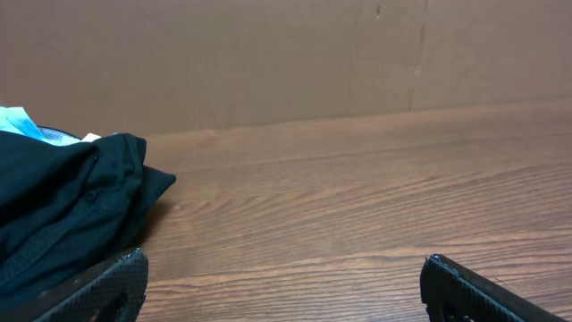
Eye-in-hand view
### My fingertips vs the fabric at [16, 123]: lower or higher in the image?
The fingertips are lower in the image.

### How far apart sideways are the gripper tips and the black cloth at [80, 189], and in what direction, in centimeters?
The lateral move that lines the hand up with the black cloth at [80, 189] is 18.8 centimeters left.

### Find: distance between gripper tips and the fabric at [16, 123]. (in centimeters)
The distance from the fingertips to the fabric at [16, 123] is 38.1 centimeters.

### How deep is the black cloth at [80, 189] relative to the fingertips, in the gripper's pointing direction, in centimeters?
Only counting the approach direction, the black cloth at [80, 189] is forward of the fingertip plane by 15.3 centimeters.

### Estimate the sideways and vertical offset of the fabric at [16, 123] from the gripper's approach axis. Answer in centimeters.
The alignment correction needed for the fabric at [16, 123] in the end effector's frame is 30.0 centimeters left and 3.0 centimeters down.

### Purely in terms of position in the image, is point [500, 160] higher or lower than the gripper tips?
Point [500, 160] is higher in the image.

